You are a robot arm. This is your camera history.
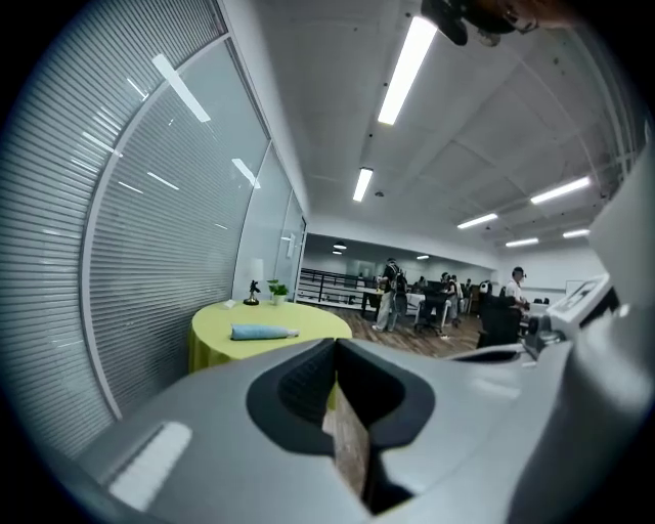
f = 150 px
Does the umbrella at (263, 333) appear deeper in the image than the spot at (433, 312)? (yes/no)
No.
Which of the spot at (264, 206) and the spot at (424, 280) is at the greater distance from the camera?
The spot at (424, 280) sits farther back.
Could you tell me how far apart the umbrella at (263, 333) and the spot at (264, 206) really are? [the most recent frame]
I get 1.42 metres.
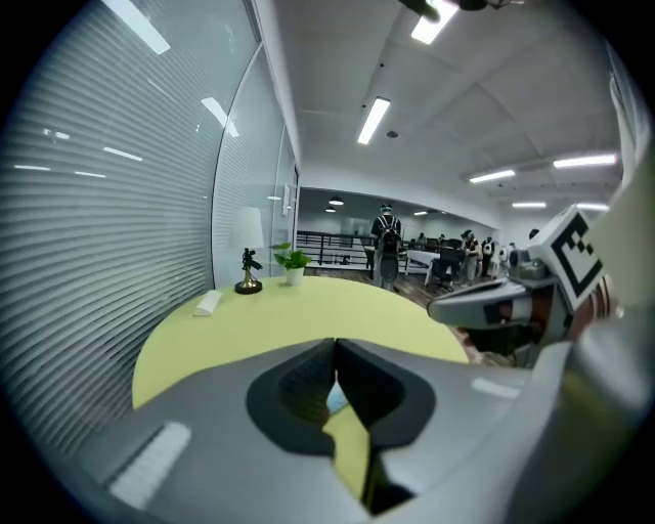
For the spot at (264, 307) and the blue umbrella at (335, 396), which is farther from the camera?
I'd go with the spot at (264, 307).
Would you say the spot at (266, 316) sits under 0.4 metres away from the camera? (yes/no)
No.
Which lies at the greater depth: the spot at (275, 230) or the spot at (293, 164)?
It would be the spot at (293, 164).
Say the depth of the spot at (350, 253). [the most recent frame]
Its depth is about 4.51 metres.
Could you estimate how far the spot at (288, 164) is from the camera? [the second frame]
Roughly 2.10 metres.
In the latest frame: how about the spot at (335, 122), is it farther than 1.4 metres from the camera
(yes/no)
Yes.
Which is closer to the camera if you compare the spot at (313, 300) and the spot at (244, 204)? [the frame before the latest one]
Pretty sure it's the spot at (244, 204).
